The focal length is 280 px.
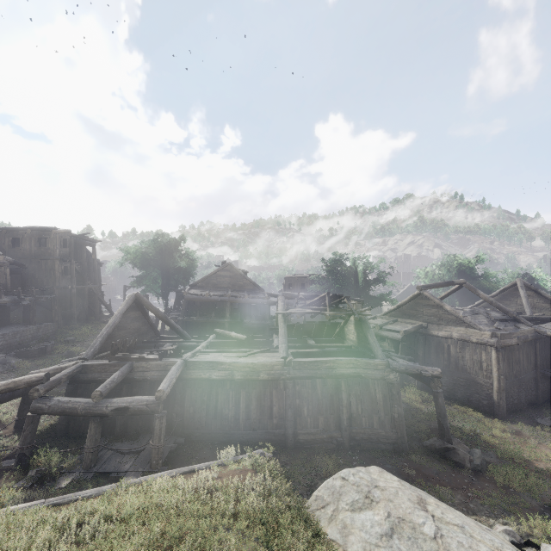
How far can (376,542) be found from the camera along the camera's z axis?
21.0ft

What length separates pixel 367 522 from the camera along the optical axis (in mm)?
6863

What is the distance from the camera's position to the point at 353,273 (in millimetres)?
35219

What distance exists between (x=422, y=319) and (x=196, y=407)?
17.2 metres

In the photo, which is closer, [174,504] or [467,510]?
[174,504]

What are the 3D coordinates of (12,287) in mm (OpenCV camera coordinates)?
(-24926, 1183, 26109)

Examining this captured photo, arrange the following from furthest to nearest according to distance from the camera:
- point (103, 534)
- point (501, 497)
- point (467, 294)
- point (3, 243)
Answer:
point (467, 294), point (3, 243), point (501, 497), point (103, 534)

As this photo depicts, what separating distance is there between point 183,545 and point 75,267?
109 ft

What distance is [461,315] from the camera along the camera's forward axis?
18203 mm

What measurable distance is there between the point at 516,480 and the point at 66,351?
1061 inches

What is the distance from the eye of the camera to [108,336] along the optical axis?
46.6ft

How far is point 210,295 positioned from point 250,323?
5.18m

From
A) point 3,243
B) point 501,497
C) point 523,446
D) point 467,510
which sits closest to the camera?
point 467,510

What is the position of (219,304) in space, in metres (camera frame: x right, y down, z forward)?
(-9.26, 4.73, 45.22)

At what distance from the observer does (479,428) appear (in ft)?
47.7

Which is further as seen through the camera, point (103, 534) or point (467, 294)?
point (467, 294)

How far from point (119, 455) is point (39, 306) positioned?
26088 millimetres

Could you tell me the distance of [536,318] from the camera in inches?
834

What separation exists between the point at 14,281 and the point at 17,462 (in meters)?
23.8

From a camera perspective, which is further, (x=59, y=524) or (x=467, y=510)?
(x=467, y=510)

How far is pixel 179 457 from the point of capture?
10.6 metres

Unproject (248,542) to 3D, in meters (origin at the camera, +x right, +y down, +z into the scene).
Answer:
(-0.37, 3.65, 3.76)

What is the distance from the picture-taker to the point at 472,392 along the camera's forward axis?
57.3 ft
